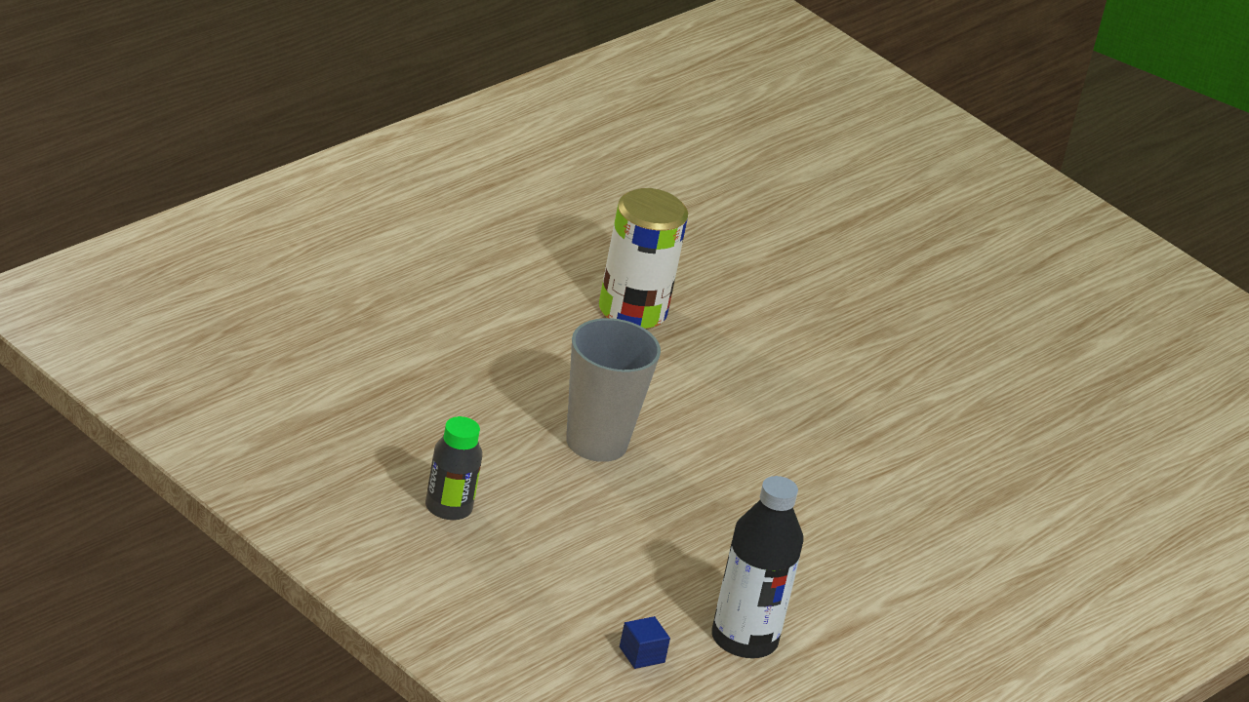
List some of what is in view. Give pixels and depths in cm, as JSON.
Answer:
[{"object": "cube", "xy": [644, 643], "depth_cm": 329.7}, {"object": "cup", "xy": [608, 385], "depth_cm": 347.5}]

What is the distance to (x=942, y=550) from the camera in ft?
11.53

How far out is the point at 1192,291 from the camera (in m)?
3.92

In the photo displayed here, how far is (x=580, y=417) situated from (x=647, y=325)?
0.22m

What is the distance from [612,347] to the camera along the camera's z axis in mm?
3538

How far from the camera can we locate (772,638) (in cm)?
334.4

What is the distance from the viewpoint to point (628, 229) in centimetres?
364.8

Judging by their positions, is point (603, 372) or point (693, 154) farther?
point (693, 154)

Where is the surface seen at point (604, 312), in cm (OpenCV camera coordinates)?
(-1.9, -3.6, 371.2)

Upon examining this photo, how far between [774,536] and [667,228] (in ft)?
1.50

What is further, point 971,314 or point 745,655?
point 971,314

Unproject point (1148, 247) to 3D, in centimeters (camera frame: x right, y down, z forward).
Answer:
(52.6, -10.4, 397.2)

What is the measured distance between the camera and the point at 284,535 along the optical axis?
3380mm

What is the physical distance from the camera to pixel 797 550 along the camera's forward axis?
3.29 metres

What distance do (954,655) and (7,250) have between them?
2129 millimetres

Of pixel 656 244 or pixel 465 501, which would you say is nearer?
pixel 465 501

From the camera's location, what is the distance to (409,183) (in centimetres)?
384.7

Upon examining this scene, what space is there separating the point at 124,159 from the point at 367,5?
58.1 centimetres
